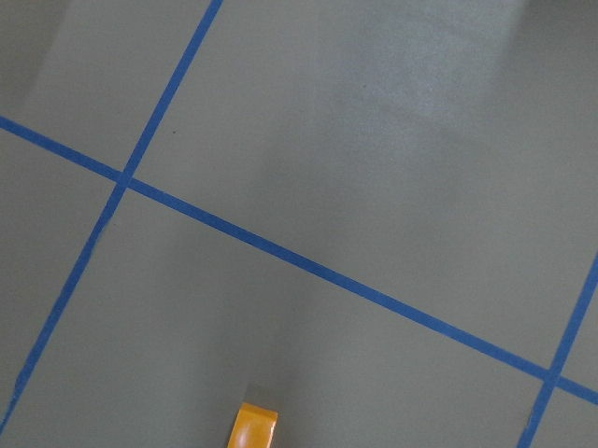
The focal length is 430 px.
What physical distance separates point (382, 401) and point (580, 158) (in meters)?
0.270

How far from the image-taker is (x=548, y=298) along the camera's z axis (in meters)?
0.363

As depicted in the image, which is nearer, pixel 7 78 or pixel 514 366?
pixel 514 366

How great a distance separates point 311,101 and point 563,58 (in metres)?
0.227

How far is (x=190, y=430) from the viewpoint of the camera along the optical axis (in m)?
0.359

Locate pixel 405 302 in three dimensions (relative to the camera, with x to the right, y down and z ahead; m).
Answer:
(0.089, 0.068, 0.365)

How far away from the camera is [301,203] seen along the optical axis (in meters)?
0.374

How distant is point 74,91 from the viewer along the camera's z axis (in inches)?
15.24

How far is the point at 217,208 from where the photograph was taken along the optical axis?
375 mm

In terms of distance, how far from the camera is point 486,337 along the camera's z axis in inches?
14.22

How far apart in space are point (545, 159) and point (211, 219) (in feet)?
0.964

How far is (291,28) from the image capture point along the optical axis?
15.32 inches

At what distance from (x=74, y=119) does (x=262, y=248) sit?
0.204 m

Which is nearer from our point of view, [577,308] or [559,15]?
[577,308]

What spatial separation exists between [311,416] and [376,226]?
16.8 centimetres

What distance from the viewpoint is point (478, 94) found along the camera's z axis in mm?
380

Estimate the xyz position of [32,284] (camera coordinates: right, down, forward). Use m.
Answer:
(-0.231, 0.053, 0.372)

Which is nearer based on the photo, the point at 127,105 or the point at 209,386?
the point at 209,386

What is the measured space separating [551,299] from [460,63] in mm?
219

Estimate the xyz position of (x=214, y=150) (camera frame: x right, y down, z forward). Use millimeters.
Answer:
(-75, -63, 380)

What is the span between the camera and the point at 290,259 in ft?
1.215
